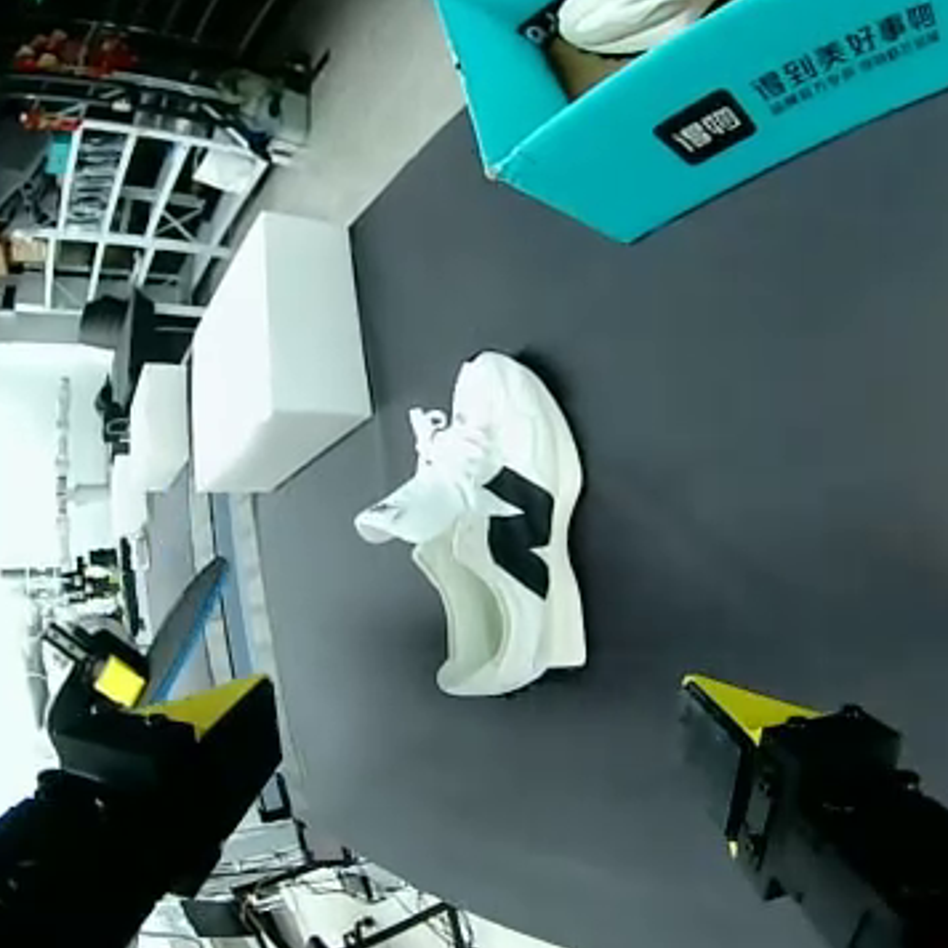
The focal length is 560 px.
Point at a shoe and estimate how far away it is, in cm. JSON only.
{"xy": [483, 507], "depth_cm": 43.0}
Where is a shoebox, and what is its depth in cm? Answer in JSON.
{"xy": [589, 139], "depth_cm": 29.1}
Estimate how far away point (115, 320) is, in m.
3.697
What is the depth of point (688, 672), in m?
0.386
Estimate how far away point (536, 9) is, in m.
0.410
